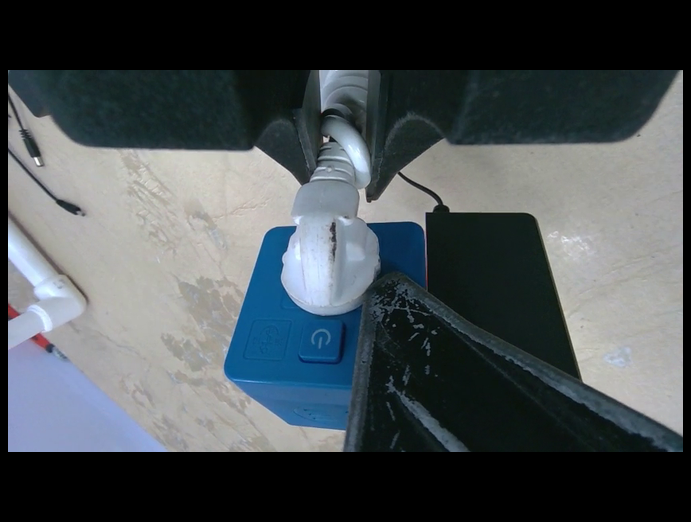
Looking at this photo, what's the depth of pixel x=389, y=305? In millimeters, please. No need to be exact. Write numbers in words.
ninety-three millimetres
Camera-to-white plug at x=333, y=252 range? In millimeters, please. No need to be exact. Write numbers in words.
ninety-four millimetres
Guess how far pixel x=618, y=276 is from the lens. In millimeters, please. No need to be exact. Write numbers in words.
two hundred twenty-three millimetres
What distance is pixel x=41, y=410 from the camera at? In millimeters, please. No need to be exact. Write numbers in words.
four hundred fifty-five millimetres
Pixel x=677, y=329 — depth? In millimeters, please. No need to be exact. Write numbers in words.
two hundred twenty-four millimetres
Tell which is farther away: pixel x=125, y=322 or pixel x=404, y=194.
pixel x=125, y=322
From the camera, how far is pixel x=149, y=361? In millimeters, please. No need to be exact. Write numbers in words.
four hundred eighteen millimetres
